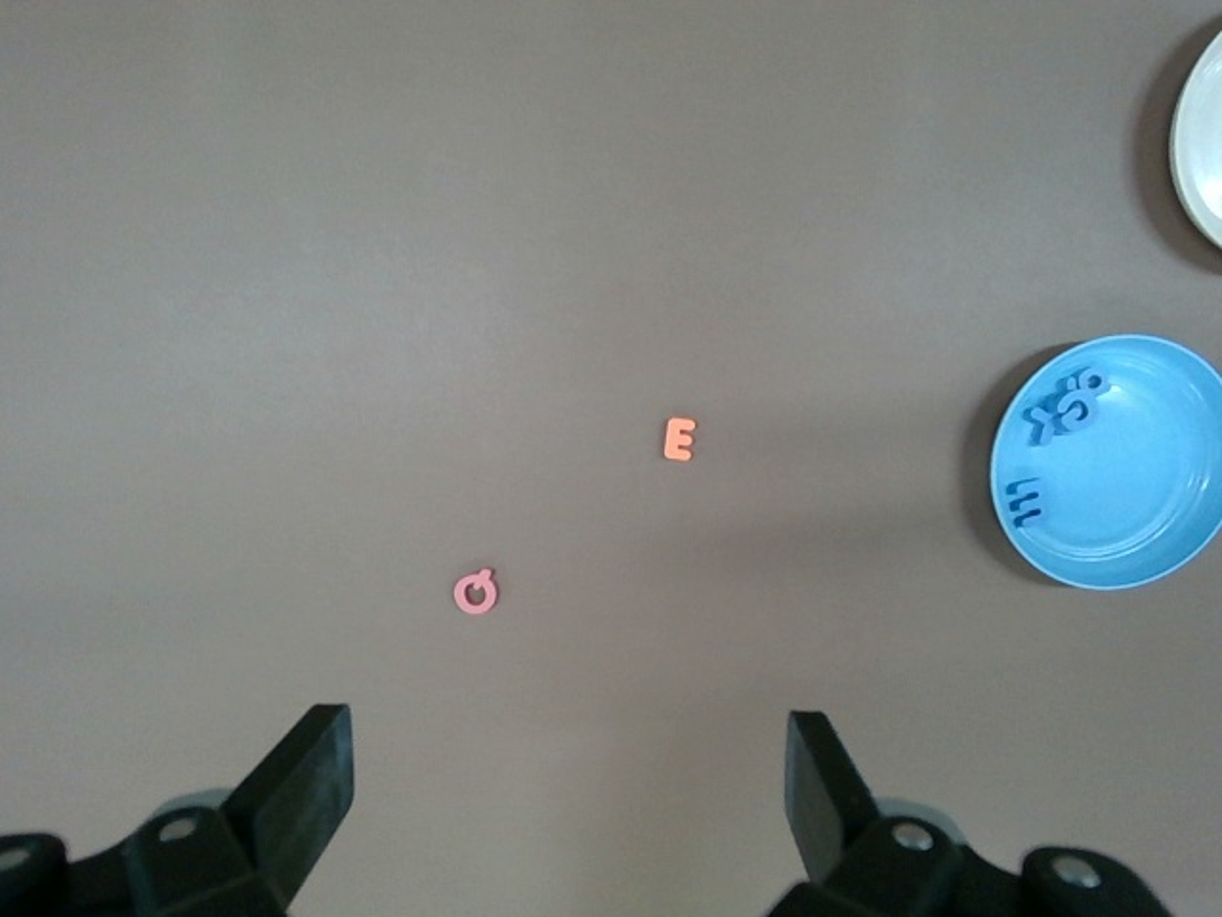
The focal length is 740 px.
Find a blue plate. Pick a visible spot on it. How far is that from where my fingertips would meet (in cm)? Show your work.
Where the fingertips would meet: pixel (570, 746), depth ~ 16.4 cm
Blue plate: pixel (1104, 476), depth ~ 58.3 cm
Ahead = object depth - fingertip depth = 58.3 - 16.4 = 41.9 cm
Right of the fingertips ~ 39.8 cm
Down from the fingertips ~ -5.4 cm
Straight-line distance = sqrt(ahead**2 + right**2 + down**2) = sqrt(41.9**2 + 39.8**2 + (-5.4)**2) = 58.0 cm
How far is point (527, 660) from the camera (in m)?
0.60
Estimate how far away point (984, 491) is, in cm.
59.0
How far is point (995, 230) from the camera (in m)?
0.56
